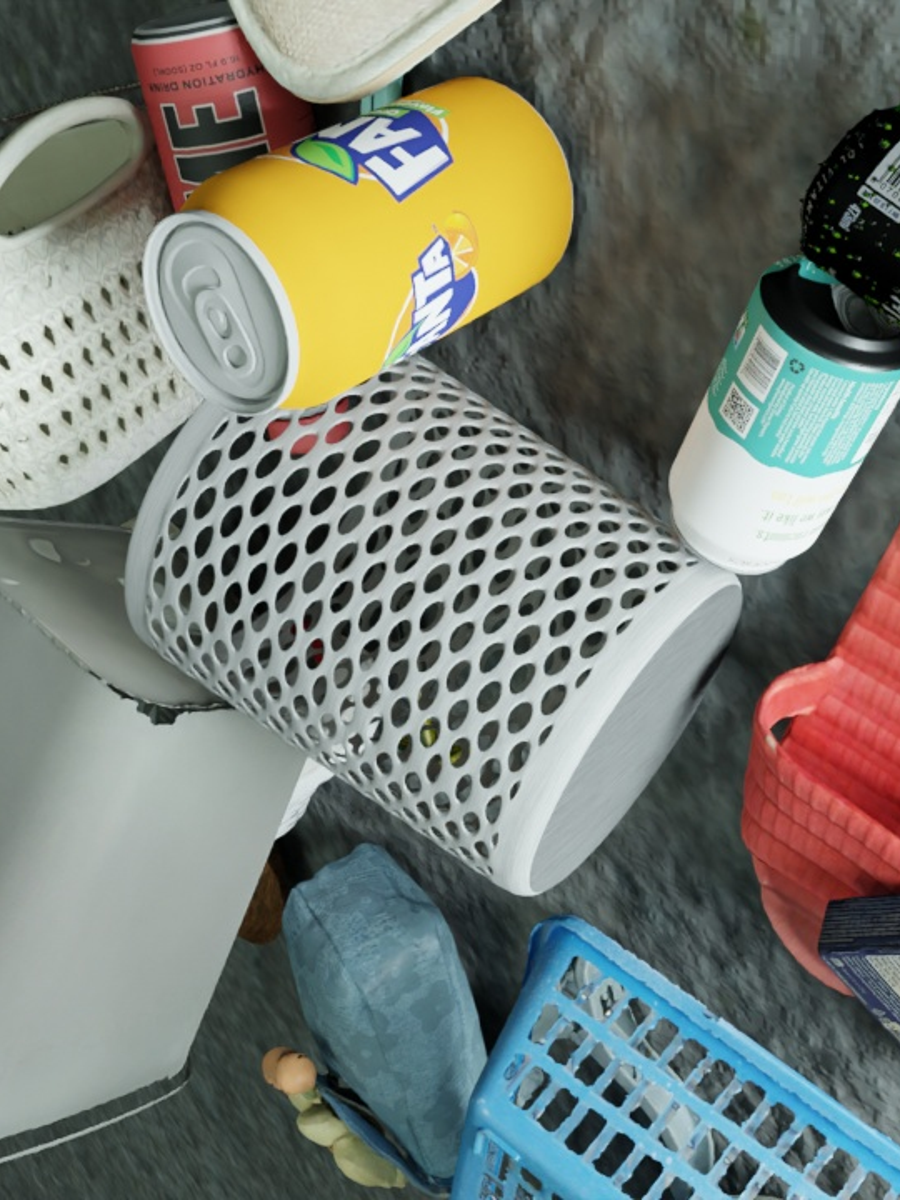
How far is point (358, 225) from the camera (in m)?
0.479
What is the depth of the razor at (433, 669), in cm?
72.4
